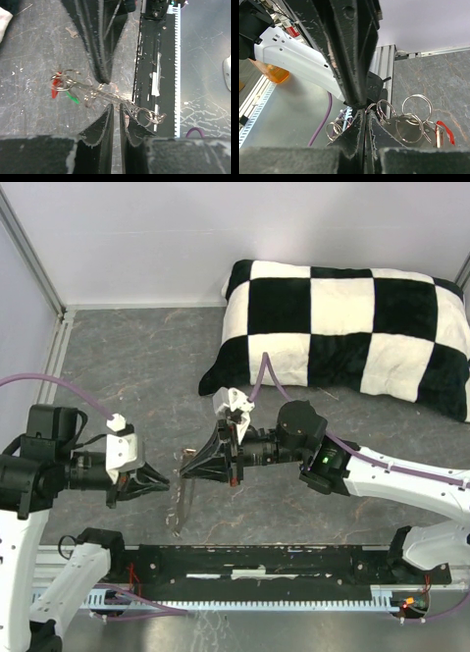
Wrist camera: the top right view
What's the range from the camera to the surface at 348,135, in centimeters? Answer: 9.1cm
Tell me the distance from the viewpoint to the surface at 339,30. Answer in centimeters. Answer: 15.1cm
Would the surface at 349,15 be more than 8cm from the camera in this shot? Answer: yes
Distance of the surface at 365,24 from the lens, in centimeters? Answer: 17.4cm
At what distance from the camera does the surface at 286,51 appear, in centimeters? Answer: 35.4cm
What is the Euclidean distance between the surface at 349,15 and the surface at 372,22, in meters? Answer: 0.044m
